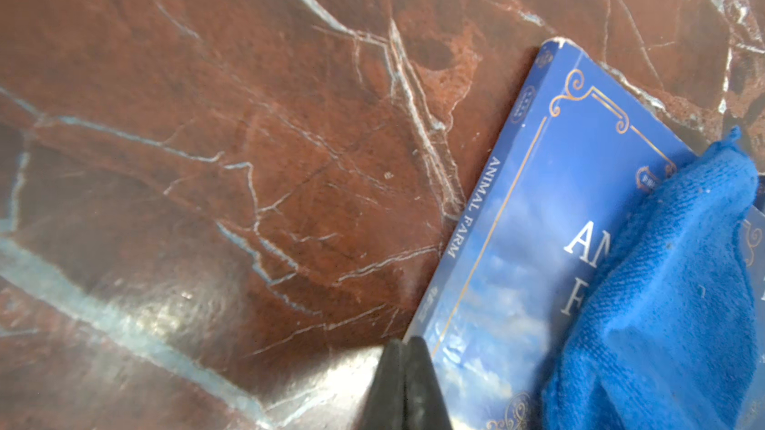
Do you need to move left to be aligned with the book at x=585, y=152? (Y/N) N
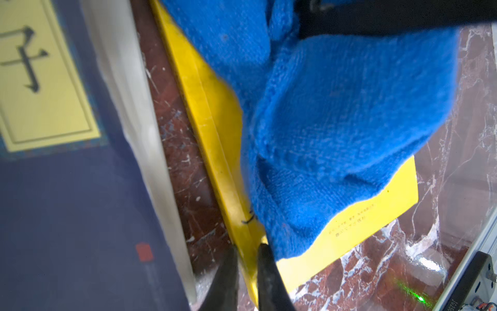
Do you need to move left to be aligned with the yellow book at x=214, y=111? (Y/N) Y
